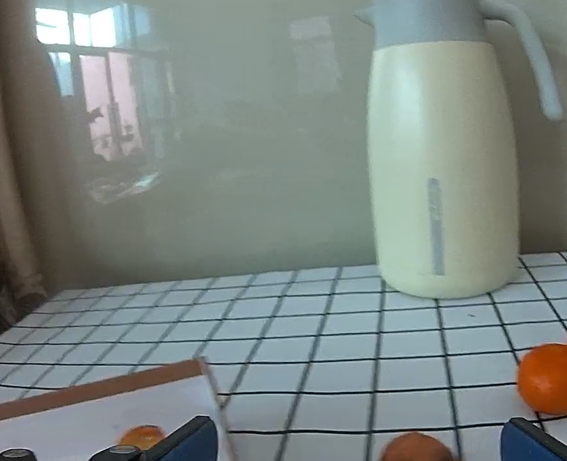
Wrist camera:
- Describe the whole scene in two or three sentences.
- A cream jug with a grey top and handle stands on a white surface with a dark grid pattern. Round orange items sit nearer the camera, and part of a white board or tray with a brown edge is at the lower left. Behind is a shiny, plain wall reflecting a window, with a brownish curtain at the left edge.
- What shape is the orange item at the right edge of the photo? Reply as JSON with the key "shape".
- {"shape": "round"}
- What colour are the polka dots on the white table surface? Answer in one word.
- Grid
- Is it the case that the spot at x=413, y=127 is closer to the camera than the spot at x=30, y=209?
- Yes.
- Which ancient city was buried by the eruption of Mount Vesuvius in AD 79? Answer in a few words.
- Pompeii, in Italy
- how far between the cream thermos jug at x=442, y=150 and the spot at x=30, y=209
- About 56.0 centimeters, straight-line.
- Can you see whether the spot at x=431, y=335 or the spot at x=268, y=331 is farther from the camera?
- My answer is the spot at x=268, y=331.
